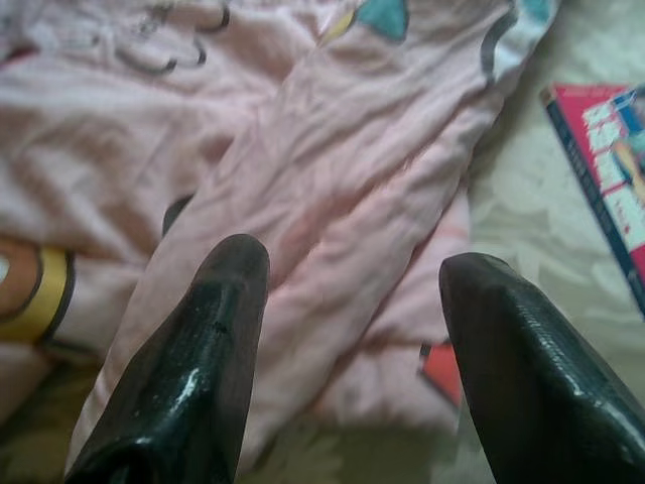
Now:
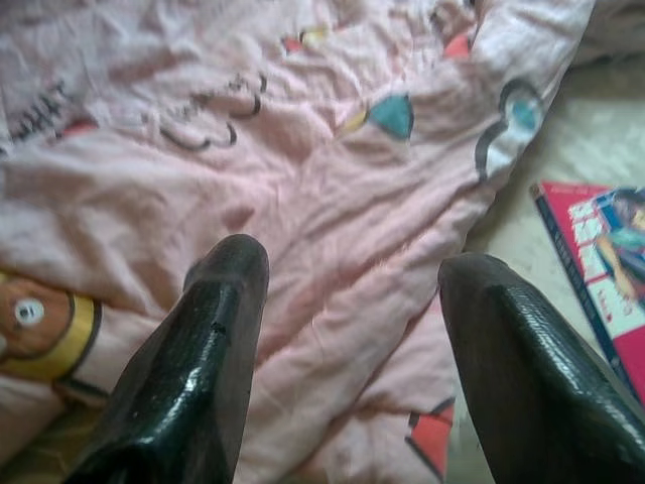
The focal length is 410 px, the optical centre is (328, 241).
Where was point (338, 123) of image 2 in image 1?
[321, 31]
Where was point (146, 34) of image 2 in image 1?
out of view
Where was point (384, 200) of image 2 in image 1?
[380, 114]
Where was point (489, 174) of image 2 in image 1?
[497, 78]
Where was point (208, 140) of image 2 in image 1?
[173, 61]
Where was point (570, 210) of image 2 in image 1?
[585, 115]
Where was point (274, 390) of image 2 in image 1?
[274, 333]
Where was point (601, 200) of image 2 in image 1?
[618, 101]
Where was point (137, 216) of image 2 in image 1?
[99, 153]
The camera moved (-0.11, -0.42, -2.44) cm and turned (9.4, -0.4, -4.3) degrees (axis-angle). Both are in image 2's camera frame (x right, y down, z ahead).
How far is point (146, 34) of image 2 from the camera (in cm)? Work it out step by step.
Same point in image 1: out of view, so can't triangulate
Depth by eye ≈ 38.0 cm
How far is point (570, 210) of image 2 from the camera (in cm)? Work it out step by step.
Same point in image 1: (585, 115)
Lens distortion: small
Corrected for the turn = (585, 115) rotated by (-9.4, 0.4, 4.3) degrees = (587, 204)
Parallax in x = 587 − 570 = 17 px
Pixels from centre = 587 − 328 = 259 px
Depth = (focal length × move right − pixels from centre × move ahead) ÷ parallax = (410 × (-0.11) − 259 × (-2.44)) ÷ 17 = (-45.1 − (-631.96)) ÷ 17 = 586.86 ÷ 17 = 34.5 cm
